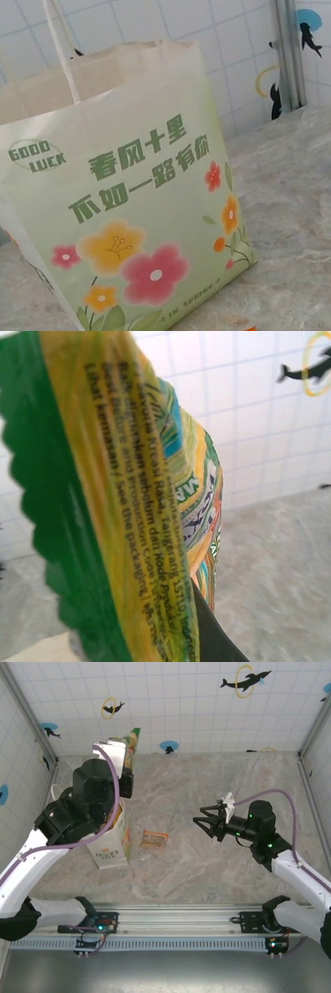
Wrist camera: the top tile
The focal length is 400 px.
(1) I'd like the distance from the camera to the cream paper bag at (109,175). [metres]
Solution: 0.306 m
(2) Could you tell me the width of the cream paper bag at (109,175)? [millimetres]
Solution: 203 mm
